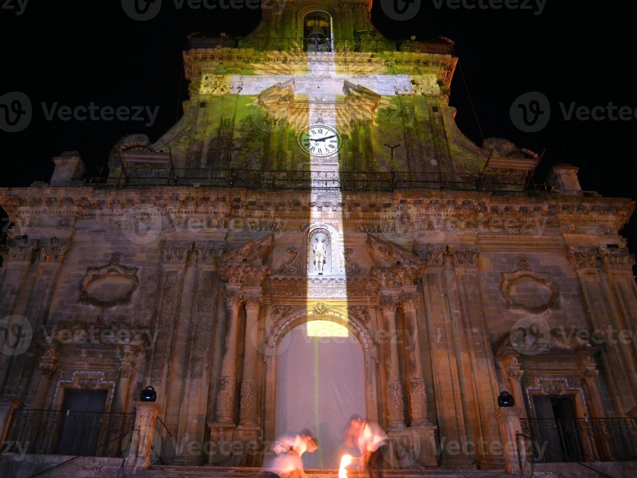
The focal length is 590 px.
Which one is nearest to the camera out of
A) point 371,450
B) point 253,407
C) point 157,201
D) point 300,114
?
point 371,450

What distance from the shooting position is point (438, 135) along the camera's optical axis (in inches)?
861

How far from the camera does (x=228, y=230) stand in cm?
1866

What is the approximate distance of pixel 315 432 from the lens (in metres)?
16.0

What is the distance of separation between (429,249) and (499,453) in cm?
617

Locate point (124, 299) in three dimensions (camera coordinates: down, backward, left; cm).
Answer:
(178, -1735, 575)

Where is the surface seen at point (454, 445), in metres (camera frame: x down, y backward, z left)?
(5.20, -15.00, -3.45)

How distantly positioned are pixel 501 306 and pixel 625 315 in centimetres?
346

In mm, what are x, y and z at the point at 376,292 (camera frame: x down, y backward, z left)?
(1599, -17577, -1706)

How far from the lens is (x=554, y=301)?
17.8m

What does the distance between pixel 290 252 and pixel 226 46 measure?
10.2 m

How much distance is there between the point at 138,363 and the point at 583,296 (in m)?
13.1

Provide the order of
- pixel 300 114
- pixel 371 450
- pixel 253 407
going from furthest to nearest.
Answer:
pixel 300 114, pixel 253 407, pixel 371 450

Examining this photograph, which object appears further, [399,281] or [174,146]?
[174,146]

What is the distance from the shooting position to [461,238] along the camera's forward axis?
61.2ft

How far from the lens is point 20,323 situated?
54.7 ft

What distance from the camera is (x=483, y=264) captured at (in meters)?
18.5

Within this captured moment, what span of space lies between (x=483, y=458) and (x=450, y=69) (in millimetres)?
15565

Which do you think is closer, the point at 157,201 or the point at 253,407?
the point at 253,407

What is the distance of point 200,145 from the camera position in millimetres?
21186

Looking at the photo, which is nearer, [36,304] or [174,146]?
[36,304]

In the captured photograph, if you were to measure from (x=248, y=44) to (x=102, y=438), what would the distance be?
16.4m

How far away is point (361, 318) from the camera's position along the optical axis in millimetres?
17410
